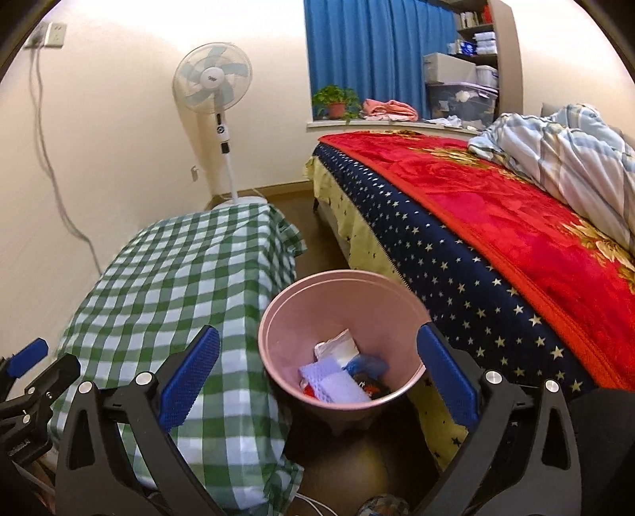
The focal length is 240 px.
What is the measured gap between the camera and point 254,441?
0.194 metres

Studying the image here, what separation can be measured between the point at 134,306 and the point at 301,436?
42.8 centimetres

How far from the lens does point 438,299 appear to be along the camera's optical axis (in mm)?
295

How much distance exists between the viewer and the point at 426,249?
12.27 inches

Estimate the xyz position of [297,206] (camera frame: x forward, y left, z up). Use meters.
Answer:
(1.517, 0.122, 0.340)

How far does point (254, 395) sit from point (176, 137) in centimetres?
129.8

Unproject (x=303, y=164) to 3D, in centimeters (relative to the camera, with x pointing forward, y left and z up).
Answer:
(163.2, 9.7, 68.4)

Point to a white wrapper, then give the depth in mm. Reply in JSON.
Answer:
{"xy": [335, 347], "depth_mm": 488}

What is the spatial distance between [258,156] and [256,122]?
25.0cm

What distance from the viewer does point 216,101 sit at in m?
1.066

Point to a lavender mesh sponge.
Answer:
(333,383)

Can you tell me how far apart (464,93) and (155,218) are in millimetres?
2413

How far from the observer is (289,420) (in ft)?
0.944

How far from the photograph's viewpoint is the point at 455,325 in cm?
25.6

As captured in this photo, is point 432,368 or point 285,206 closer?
point 432,368

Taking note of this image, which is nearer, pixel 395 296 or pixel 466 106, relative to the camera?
pixel 395 296

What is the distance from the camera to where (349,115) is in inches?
62.85

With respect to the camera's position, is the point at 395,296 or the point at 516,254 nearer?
the point at 516,254

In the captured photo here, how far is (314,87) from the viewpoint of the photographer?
1822mm

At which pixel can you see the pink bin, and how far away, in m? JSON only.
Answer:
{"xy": [343, 314], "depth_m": 0.466}
